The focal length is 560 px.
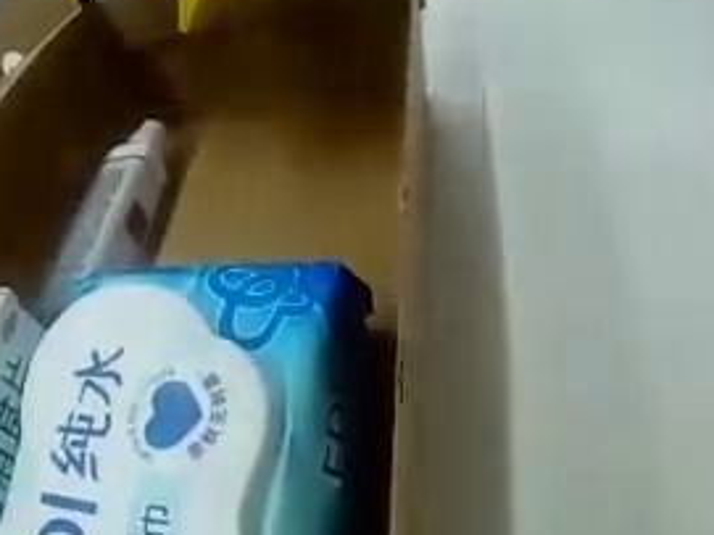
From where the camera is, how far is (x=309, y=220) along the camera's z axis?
0.742ft

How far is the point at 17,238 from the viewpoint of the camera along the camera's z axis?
183mm

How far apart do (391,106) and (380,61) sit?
0.077 feet

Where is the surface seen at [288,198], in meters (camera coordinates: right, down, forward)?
(-0.029, -0.030, 0.236)

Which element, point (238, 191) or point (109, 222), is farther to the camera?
point (238, 191)

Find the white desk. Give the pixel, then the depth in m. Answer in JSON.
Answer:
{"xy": [699, 357], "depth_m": 0.168}

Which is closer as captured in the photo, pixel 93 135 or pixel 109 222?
pixel 109 222

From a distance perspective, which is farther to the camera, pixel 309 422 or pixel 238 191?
pixel 238 191

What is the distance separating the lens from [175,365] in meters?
0.125

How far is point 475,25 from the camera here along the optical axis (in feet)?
1.040

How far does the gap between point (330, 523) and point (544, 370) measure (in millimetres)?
93

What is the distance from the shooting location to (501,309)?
19.1 centimetres

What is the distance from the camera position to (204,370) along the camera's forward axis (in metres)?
0.123

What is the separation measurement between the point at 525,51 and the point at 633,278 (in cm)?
16.3

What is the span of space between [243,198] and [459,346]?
11.6 centimetres

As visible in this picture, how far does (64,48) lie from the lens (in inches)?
8.33

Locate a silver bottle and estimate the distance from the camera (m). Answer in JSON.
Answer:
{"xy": [114, 198], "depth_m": 0.215}

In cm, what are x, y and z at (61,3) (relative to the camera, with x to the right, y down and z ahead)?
(-14.8, -14.3, 23.4)

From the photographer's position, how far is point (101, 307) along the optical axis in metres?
0.139
